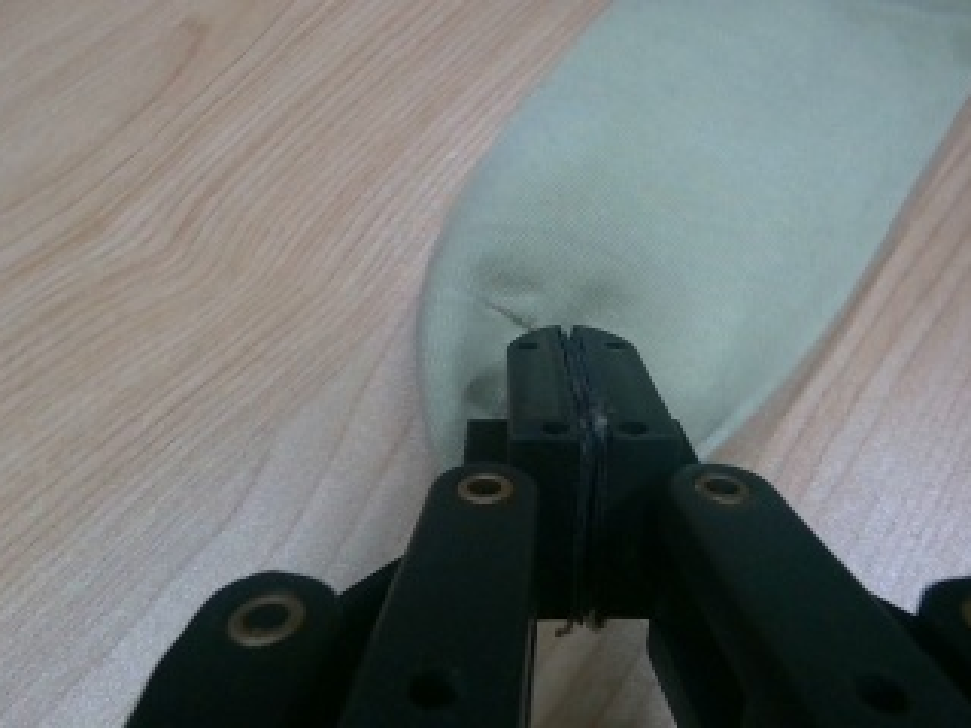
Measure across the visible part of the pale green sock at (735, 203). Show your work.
Physical size: about 7.4 cm
Opposite edges: (566, 60), (844, 295)
Size in pixels = sqrt((844 - 566)^2 + (295 - 60)^2) = 364 px
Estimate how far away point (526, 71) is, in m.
0.150
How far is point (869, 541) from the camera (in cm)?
10.4
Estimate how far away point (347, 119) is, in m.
0.146
